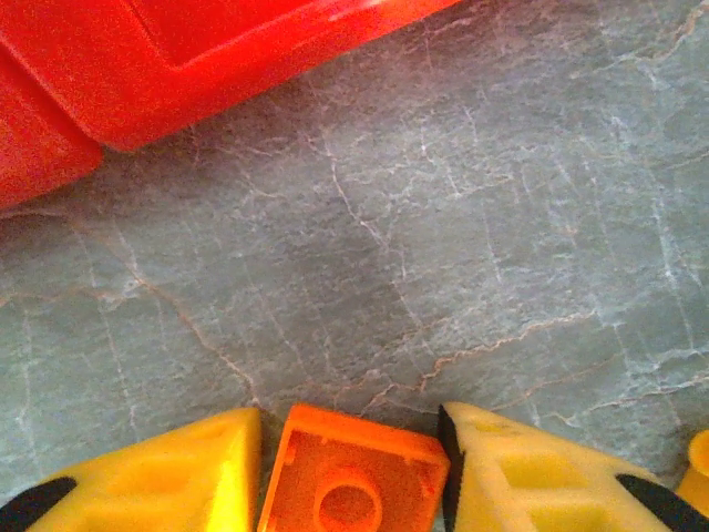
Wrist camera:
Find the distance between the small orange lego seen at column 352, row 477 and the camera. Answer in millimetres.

83 millimetres

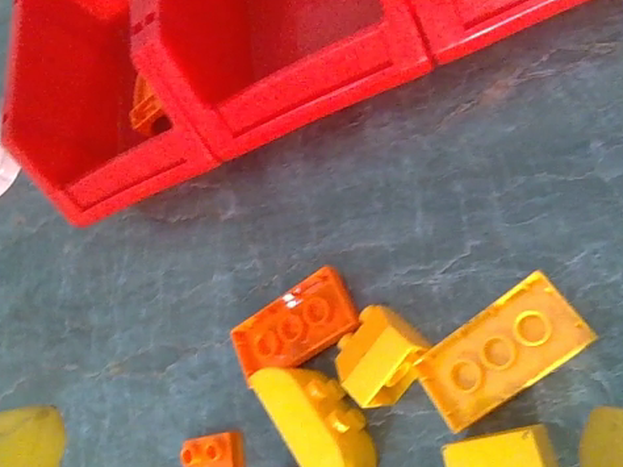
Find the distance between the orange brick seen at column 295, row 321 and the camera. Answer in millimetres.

250 millimetres

